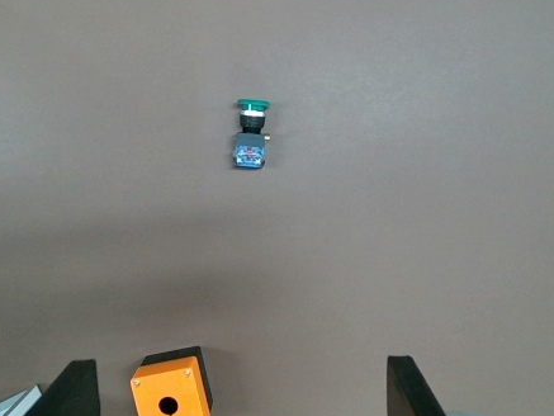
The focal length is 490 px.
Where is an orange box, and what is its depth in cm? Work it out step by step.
Position in the image: (169, 382)
Edges: (135, 402), (208, 387)
Apparent size = sqrt((208 - 135)^2 + (402 - 387)^2) = 75 px
Actual size ≈ 8.3 cm
Distance = focal length * actual size / apparent size = 490 * 8.3 / 75 = 54.2 cm
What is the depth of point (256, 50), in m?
0.58
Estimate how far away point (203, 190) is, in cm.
59.2
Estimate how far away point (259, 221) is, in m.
0.59
